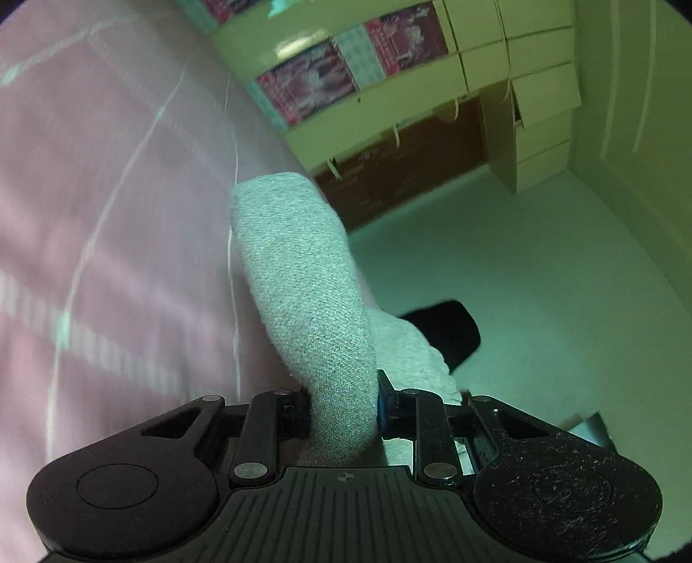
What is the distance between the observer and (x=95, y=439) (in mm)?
88

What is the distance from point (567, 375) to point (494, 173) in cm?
198.4

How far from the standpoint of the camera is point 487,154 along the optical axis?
2.655m

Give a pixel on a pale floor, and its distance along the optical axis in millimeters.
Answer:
(519, 282), 2335 millimeters

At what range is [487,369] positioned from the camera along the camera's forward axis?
223.6cm

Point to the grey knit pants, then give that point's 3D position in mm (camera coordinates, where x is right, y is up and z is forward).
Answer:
(299,277), at (-19, 9, 128)

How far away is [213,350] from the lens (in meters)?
0.197

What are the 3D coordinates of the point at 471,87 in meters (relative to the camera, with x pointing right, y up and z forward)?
(0.829, 1.410, 1.682)

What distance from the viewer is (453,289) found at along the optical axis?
2.576 metres

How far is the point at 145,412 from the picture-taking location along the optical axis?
0.397 ft

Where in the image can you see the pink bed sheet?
(108, 217)

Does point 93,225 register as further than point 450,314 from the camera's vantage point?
No

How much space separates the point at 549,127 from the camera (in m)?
1.943

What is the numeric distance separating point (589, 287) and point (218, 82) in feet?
8.888

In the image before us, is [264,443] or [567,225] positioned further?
[567,225]

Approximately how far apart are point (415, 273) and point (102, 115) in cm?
273.5

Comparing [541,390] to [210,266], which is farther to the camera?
[541,390]

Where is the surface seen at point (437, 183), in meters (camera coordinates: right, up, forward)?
(0.896, 1.145, 2.953)

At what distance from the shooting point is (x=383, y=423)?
4.60 inches

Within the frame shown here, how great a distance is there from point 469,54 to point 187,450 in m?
2.237
